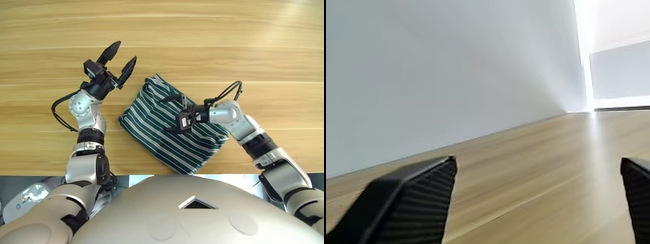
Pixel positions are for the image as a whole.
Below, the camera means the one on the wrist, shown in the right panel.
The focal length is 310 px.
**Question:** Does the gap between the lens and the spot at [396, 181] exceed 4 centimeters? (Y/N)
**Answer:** Y.

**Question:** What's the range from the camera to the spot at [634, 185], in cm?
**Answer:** 8.5 centimeters, roughly.

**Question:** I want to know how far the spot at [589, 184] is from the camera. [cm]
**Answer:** The depth is 38.4 centimeters.

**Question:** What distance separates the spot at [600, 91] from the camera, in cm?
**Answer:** Somewhere near 100.5 centimeters.

